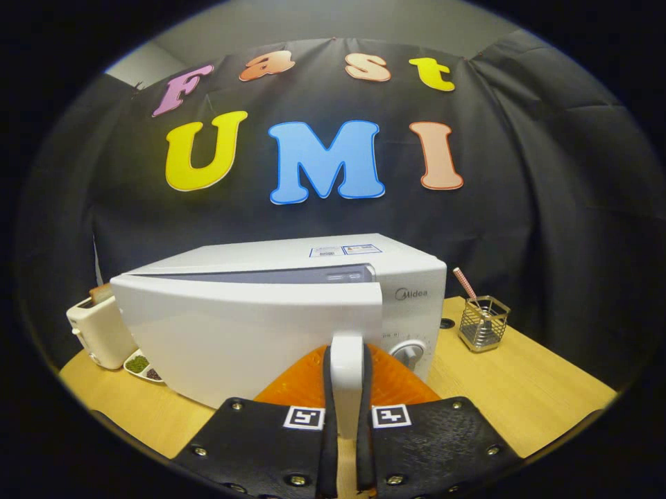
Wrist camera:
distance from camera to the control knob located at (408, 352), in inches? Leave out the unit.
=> 8.1
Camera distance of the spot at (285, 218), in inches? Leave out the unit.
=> 25.4
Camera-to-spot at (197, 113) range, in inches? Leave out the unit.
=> 22.8
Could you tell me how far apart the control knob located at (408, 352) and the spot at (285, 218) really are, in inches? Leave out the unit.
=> 21.3
